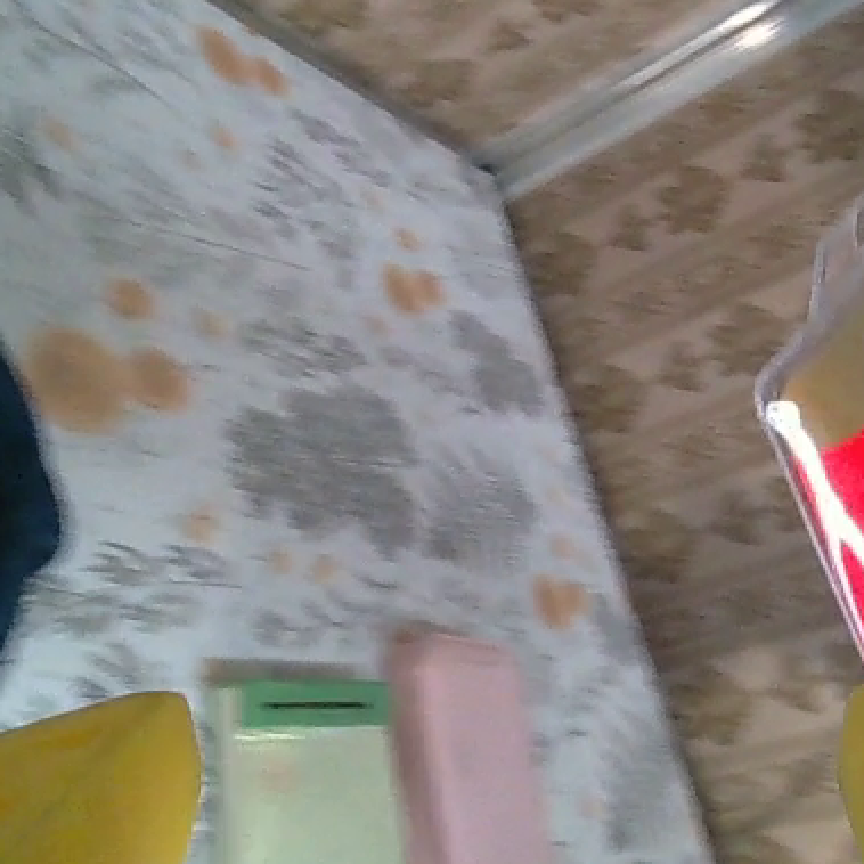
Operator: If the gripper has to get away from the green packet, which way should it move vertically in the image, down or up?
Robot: up
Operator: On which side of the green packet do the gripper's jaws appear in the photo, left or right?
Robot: right
